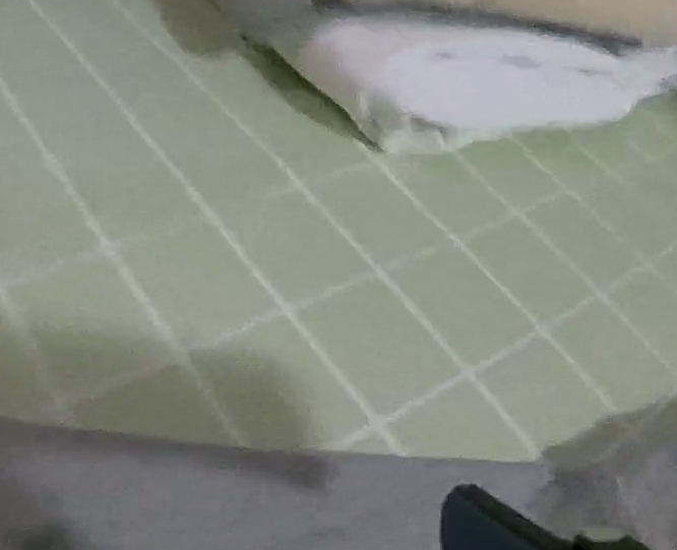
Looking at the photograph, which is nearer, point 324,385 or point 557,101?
point 324,385

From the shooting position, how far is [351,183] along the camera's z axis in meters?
0.279

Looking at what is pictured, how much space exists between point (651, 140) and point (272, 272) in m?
0.234

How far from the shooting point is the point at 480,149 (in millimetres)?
316

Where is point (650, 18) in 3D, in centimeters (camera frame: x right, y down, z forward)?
(14.9, -11.8, 31.6)

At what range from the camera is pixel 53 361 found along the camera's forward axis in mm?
196

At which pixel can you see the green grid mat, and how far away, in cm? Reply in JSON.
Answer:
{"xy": [290, 251], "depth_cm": 24.7}

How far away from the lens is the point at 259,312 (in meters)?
0.227

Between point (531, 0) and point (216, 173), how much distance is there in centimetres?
14.7

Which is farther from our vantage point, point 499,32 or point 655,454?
point 499,32

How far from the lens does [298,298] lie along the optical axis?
235 mm

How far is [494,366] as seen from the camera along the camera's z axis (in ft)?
0.771

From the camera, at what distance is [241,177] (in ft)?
0.879

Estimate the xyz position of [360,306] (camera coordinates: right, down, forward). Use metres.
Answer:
(0.007, 0.010, 0.238)

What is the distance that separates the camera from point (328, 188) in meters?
0.275

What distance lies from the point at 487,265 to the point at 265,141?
0.095 meters

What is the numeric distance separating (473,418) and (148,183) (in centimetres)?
13.4

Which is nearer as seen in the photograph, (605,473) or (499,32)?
(605,473)
